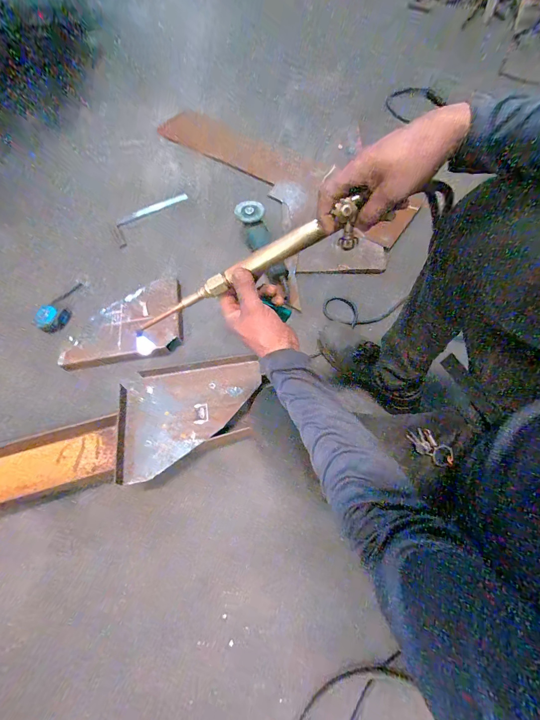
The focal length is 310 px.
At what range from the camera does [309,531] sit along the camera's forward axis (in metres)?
0.708

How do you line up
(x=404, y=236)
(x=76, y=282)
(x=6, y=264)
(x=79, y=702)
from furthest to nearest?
(x=76, y=282) → (x=6, y=264) → (x=79, y=702) → (x=404, y=236)

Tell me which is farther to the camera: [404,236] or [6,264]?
[6,264]

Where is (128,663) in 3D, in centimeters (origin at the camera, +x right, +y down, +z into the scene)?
(-27.9, 59.8, 60.2)

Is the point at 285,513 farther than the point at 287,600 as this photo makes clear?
Yes

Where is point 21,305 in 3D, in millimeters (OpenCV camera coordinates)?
(-738, -162, 908)

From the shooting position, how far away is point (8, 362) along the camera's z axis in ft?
2.739

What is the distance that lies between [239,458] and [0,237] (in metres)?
0.920

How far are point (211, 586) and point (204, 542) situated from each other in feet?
0.274

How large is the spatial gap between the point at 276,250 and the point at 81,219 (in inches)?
36.42

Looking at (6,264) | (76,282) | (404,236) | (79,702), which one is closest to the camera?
(404,236)

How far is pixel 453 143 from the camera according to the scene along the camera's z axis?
31.5 centimetres

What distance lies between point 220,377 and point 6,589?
2.104ft

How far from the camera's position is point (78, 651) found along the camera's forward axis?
62.0 centimetres

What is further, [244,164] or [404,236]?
[244,164]

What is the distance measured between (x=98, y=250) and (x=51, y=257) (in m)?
0.151

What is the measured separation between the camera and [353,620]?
614 mm

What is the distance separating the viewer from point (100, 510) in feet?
2.359

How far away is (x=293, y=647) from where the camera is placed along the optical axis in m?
0.597

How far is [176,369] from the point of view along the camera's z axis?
2.464ft

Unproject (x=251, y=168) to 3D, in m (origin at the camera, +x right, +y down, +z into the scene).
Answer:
(-0.068, -0.695, 1.107)

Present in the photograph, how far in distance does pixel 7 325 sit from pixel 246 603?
3.117 feet

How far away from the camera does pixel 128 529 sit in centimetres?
71.7
